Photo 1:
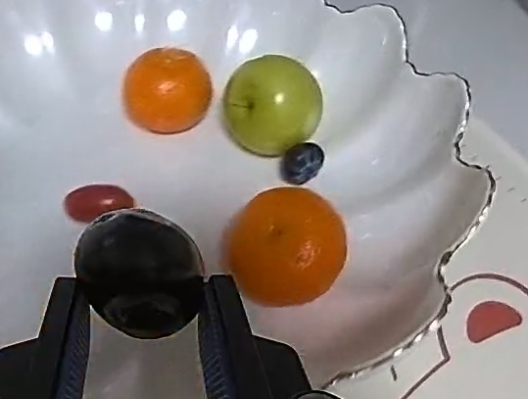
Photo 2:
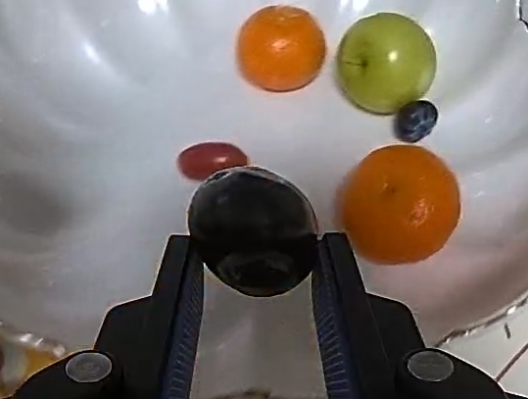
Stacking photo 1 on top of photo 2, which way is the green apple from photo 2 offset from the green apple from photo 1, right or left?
right

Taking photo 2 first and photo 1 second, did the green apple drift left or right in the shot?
left

